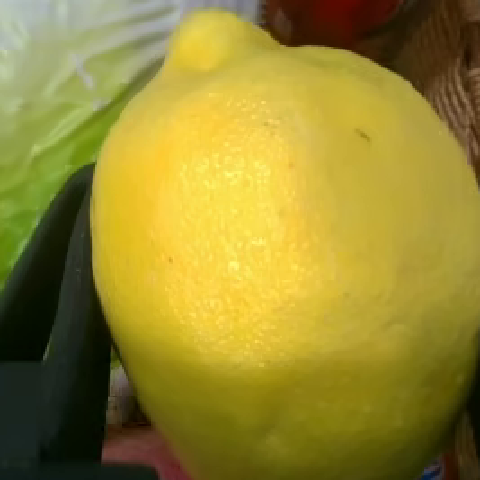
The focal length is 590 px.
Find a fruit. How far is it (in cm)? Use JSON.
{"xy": [292, 222], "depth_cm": 7.7}
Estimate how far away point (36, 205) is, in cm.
13.4
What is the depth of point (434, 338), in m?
0.085
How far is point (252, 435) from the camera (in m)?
0.085
